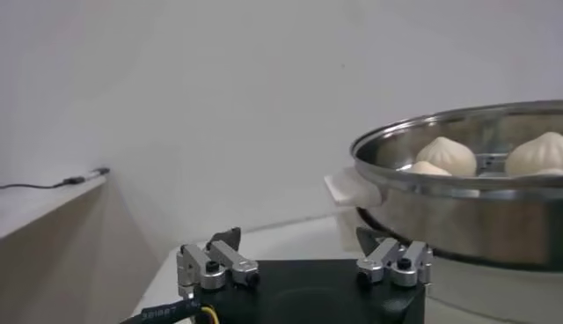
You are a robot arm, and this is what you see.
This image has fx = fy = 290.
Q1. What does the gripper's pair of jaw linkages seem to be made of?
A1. They seem to be made of silvery metal with some black parts.

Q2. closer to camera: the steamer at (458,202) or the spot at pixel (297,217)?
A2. The steamer at (458,202)

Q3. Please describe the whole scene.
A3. A gripper with two metal jaws on a black body reaches toward a white table. On the right is a round, shiny metal steamer holding several white buns, and on the left a black cable lies on a white ledge. A plain, pale wall fills the background.

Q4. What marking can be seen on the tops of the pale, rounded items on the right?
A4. Pleats meeting at a point

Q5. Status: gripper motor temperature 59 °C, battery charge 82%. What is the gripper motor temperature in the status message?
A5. 59 °C

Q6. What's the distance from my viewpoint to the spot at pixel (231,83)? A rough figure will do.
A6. Approx. 594 mm

